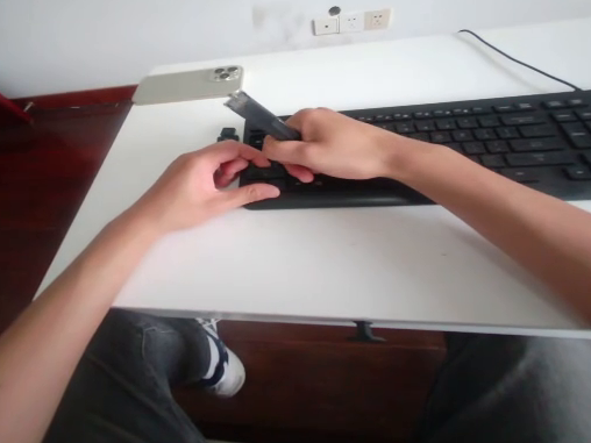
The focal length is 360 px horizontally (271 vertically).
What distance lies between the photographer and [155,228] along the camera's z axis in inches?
12.30

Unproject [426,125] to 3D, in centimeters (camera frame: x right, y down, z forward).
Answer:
(13.1, -12.6, 35.7)

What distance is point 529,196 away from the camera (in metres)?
0.258

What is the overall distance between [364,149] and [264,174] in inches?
4.74

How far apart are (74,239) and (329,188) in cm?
26.8

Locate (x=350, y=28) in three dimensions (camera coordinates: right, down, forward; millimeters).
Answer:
(206, -881, 1113)

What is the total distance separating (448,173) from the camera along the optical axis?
257mm

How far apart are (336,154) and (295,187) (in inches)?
3.40

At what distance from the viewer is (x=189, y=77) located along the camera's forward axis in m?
0.457

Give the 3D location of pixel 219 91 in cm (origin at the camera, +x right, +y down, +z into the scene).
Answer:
(-10.2, -23.2, 44.8)

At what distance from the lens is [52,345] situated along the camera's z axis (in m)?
0.295

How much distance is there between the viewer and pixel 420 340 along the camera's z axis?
98.0cm

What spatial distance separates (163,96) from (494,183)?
42.0 cm

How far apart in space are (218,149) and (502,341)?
398 mm

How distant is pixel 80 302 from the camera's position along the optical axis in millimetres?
300

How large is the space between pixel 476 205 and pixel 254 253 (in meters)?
0.175

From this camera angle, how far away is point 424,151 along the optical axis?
26.5 centimetres

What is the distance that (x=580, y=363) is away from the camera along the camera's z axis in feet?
1.460

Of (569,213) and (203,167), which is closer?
(569,213)
